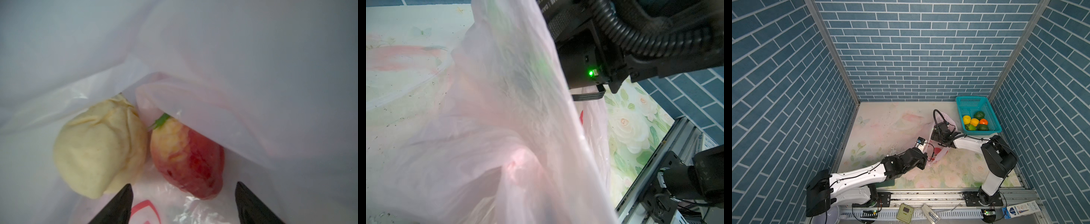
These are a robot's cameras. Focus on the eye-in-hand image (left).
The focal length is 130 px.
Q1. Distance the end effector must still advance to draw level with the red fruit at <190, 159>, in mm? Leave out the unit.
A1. 9

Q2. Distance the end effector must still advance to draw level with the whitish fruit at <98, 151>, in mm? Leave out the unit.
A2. 14

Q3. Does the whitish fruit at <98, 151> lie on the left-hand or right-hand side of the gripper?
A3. left

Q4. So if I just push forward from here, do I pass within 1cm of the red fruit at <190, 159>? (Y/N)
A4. N

